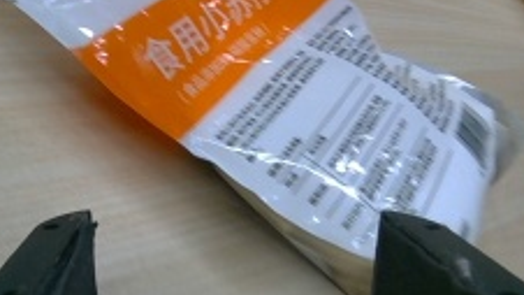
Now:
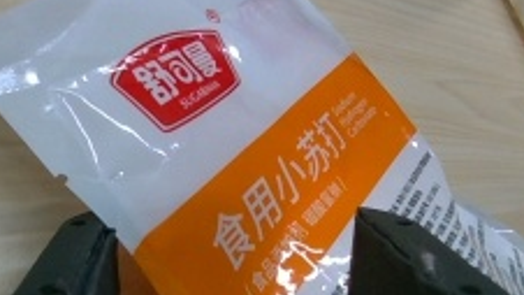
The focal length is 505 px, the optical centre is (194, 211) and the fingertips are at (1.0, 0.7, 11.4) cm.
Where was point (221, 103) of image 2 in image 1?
out of view
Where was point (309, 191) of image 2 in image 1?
[233, 31]
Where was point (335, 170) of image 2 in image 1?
[258, 18]
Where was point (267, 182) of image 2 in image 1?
[192, 21]
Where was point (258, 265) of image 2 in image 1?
[188, 79]
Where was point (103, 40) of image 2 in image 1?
out of view
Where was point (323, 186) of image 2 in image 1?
[247, 29]
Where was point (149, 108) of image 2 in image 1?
out of view
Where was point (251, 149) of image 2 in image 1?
out of view
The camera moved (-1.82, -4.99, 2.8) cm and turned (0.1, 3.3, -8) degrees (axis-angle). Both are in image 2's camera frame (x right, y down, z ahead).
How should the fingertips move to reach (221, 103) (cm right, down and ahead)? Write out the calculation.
Same point in image 1: out of view, so can't triangulate
Depth ≈ 11.5 cm
Right of the camera = (x - centre x) × depth / focal length = (221 - 194) × 11.5 / 505 = 0.6 cm
Down from the camera = (y - centre y) × depth / focal length = (103 - 211) × 11.5 / 505 = -2.5 cm
From the fingertips = (right, down, depth) - fingertips = (0.6, -2.5, 11.5) - (1.0, 0.7, 11.4) = (-0.4, -3.2, 0.1) cm
Would the fingertips close on that exact spot? no
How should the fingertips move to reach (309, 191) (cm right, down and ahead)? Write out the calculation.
Same point in image 1: (233, 31)
Lens distortion: small
Corrected for the turn = (233, 31) rotated by (-0.1, -3.3, 8) degrees = (228, 38)
Shift in y = 38 - 191 = -153 px
Pixels from centre = 38 - 211 = -173 px
Depth = (focal length × move down - pixels from centre × move ahead) / shift = (505 × (-4.99) - (-173) × 2.8) / (-153) = (-2519.95 - (-484.4)) / (-153) = -2035.55 / (-153) = 13.3 cm
Right of the camera = (x - centre x) × depth / focal length = (309 - 194) × 13.3 / 505 = 3.0 cm
Down from the camera = (y - centre y) × depth / focal length = (191 - 211) × 13.3 / 505 = -0.5 cm
From the fingertips = (right, down, depth) - fingertips = (3.0, -0.5, 13.3) - (1.0, 0.7, 11.4) = (2.0, -1.2, 1.9) cm
Would the fingertips close on that exact spot? no
